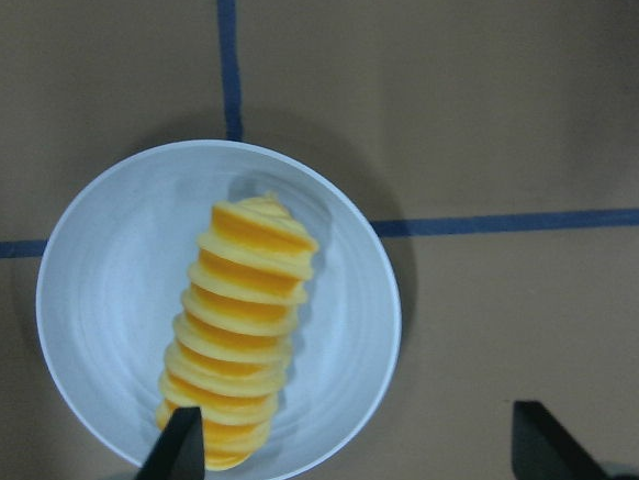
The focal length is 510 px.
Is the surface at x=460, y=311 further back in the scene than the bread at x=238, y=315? yes
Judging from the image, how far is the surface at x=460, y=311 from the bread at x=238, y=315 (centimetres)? about 12.8 cm
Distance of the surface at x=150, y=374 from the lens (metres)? about 0.310 m
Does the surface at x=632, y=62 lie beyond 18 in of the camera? no
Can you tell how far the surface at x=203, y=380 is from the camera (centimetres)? about 26.3 cm
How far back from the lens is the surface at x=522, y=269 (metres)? about 0.285 m
